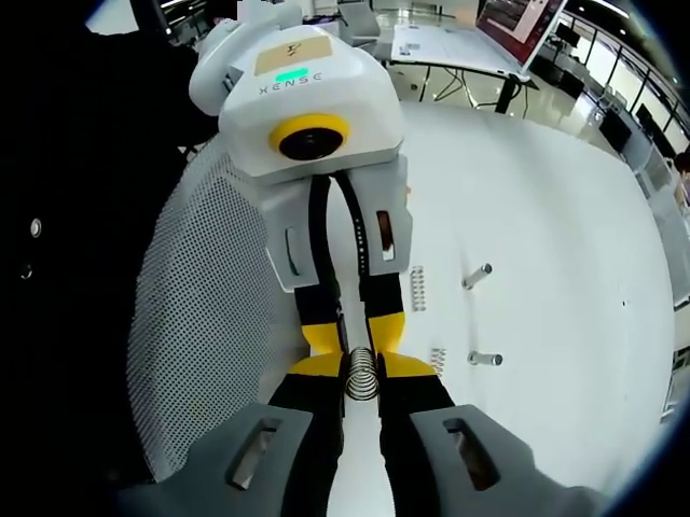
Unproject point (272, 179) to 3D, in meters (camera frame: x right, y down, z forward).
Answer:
(-0.041, -0.038, 0.106)

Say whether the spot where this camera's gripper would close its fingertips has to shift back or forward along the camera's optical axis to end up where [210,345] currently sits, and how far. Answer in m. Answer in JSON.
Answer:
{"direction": "forward", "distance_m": 0.044}

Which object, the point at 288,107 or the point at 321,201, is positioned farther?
the point at 321,201

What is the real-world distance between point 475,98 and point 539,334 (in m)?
2.485

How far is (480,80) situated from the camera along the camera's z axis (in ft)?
6.294

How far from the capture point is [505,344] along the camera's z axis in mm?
223

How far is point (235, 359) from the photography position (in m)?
0.190

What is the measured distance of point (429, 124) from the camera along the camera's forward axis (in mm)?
384

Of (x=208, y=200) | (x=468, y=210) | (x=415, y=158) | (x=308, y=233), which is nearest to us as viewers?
(x=308, y=233)

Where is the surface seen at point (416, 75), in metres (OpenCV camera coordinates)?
(0.688, -1.976, 1.881)

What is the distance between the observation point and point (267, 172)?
0.095 meters

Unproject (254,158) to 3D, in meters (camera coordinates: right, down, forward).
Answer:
(-0.038, -0.037, 0.077)

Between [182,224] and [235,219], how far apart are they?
0.202ft

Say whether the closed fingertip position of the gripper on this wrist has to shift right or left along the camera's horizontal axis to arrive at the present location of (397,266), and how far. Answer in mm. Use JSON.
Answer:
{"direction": "right", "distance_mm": 19}

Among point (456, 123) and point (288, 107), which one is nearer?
point (288, 107)

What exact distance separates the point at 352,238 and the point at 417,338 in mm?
149

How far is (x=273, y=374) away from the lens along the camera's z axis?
223 mm

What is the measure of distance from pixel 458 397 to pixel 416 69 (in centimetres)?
300.6

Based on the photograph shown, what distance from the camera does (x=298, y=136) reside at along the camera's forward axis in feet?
0.209

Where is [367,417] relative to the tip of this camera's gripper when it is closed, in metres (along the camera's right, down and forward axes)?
(0.010, 0.118, 0.083)

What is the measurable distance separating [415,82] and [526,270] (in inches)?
95.39

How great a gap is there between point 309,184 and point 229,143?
0.056 metres

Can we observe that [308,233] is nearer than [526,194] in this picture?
Yes

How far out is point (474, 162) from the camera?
337mm

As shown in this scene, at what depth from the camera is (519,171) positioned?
32.5 centimetres

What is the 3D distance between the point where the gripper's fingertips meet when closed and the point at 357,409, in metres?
0.141

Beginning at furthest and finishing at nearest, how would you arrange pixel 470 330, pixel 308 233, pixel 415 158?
pixel 415 158, pixel 470 330, pixel 308 233
